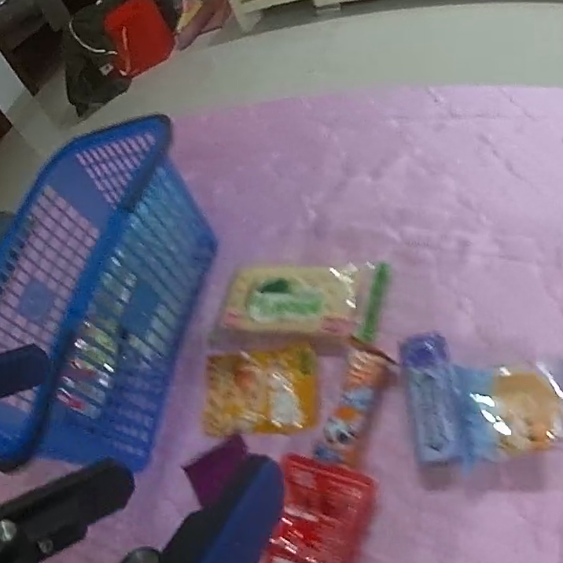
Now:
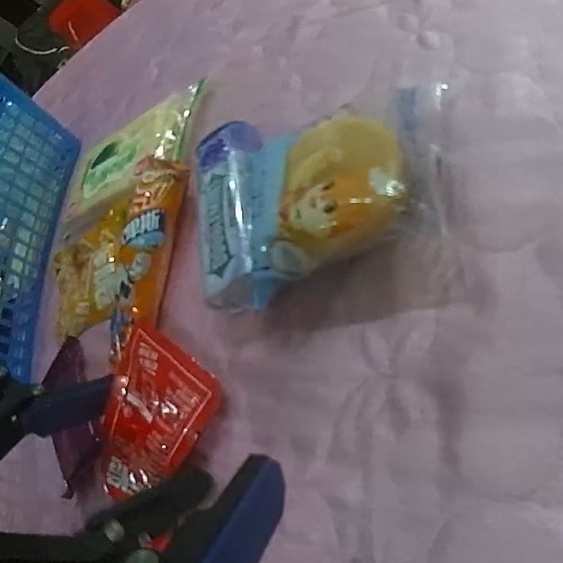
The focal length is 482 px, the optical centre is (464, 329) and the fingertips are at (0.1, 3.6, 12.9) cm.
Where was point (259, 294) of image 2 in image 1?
[466, 468]
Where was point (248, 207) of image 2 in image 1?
[465, 414]
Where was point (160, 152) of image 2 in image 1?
[348, 319]
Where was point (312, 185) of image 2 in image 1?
[517, 418]
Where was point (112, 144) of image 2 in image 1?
[284, 280]
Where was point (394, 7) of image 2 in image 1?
[544, 271]
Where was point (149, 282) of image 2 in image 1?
[361, 435]
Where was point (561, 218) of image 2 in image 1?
out of view
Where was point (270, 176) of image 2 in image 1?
[480, 398]
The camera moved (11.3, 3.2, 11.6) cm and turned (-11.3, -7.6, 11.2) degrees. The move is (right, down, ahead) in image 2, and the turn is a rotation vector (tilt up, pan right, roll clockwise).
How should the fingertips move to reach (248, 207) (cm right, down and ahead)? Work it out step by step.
Same point in image 1: (465, 414)
Lens distortion: too large to triangulate
Depth ~ 15.1 cm
Right of the camera ~ -7.5 cm
Down from the camera ~ -4.2 cm
Offset = (right, down, depth) - fingertips = (-7.5, -4.2, 15.1) - (0.1, 3.6, 12.9) = (-7.6, -7.8, 2.2) cm
If I closed now, would that point be between the fingertips? no
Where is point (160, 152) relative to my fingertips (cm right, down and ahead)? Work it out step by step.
Same point in image 1: (348, 319)
Lens distortion: too large to triangulate
Depth ~ 19.7 cm
Right of the camera ~ -15.4 cm
Down from the camera ~ -9.0 cm
Offset = (right, down, depth) - fingertips = (-15.4, -9.0, 19.7) - (0.1, 3.6, 12.9) = (-15.5, -12.6, 6.8) cm
If I closed now, would that point be between the fingertips? no
